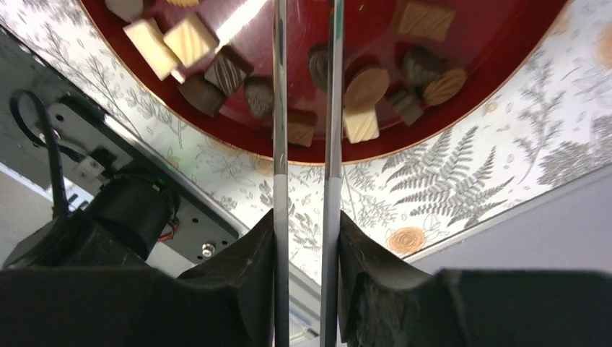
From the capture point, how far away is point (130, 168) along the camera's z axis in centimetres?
27.4

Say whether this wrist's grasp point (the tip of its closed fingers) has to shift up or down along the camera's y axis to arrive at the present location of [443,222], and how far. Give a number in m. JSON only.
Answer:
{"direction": "down", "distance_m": 0.029}

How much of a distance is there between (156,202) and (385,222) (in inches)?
8.71

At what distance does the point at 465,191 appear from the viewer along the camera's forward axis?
11.84 inches

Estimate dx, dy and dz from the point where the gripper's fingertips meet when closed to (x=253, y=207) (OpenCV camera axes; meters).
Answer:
(-0.055, 0.013, 0.166)

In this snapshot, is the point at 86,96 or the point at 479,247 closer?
the point at 86,96

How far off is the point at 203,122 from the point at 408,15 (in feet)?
0.527

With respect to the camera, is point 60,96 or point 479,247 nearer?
point 60,96

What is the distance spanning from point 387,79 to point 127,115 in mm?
210

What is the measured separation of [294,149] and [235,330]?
0.661ft

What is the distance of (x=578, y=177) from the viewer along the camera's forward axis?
0.950ft

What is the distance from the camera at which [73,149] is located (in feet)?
0.880

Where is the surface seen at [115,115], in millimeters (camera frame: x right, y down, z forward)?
(-162, -51, 258)

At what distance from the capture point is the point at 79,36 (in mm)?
222

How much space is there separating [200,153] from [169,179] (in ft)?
0.140

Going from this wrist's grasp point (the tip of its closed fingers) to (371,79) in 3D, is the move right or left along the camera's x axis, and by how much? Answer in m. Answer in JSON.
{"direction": "right", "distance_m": 0.044}

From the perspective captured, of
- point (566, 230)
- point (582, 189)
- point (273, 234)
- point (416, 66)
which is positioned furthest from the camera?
point (566, 230)

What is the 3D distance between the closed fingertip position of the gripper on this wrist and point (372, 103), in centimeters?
11.7

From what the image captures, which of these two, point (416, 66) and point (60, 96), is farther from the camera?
point (60, 96)

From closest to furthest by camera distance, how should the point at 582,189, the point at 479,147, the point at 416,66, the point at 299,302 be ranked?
the point at 416,66 → the point at 479,147 → the point at 582,189 → the point at 299,302

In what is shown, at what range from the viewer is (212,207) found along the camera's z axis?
0.316 metres

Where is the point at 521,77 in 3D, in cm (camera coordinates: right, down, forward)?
(16.2, -7.6, 23.6)

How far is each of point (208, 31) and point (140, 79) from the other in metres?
0.057

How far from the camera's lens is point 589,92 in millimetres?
242

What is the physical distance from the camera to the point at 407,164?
0.929ft

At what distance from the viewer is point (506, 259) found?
1.184 feet

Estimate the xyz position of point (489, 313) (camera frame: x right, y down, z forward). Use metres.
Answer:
(0.018, 0.014, 0.031)
